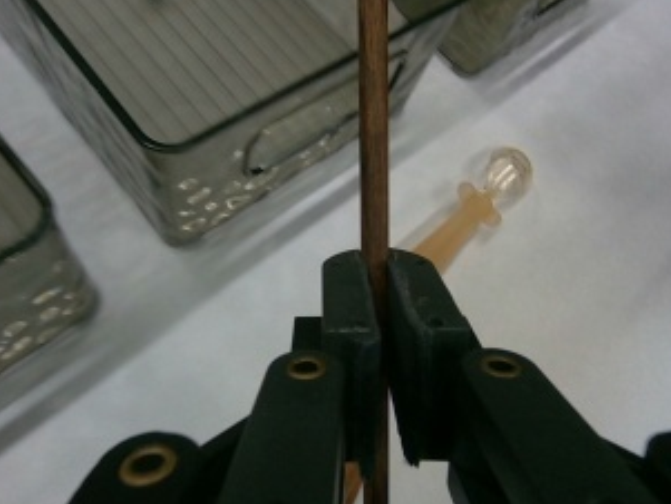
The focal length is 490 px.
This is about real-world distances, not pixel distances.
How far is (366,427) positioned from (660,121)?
1.107 ft

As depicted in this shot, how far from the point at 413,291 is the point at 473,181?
19.4 cm

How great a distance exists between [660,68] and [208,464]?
401mm

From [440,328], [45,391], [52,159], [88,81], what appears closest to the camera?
[440,328]

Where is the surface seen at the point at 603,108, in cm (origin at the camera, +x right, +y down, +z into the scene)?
(17.1, -9.2, 30.8)

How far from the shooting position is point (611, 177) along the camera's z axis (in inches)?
11.26

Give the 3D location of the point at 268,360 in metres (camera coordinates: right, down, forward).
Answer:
(-0.028, 0.045, 0.200)

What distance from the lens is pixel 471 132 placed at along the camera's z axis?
27.4 centimetres

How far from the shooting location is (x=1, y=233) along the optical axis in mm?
193

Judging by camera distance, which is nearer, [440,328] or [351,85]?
[440,328]

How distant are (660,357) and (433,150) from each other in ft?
0.52

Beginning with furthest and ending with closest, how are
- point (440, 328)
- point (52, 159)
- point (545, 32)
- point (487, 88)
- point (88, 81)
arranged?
point (545, 32) → point (487, 88) → point (52, 159) → point (88, 81) → point (440, 328)

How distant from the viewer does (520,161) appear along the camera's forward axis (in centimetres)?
26.7

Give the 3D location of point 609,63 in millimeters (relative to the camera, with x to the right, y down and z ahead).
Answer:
(185, -127, 326)

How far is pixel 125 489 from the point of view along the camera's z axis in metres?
0.05

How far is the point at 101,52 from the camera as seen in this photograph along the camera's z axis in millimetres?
236

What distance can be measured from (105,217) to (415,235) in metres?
0.14

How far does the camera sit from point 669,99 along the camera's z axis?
0.33 metres

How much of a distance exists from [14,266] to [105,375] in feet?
0.24

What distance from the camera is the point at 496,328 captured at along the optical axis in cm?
23.0

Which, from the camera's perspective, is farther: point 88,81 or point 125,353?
point 125,353

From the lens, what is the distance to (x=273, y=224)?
0.22 metres

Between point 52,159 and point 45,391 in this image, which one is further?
point 52,159
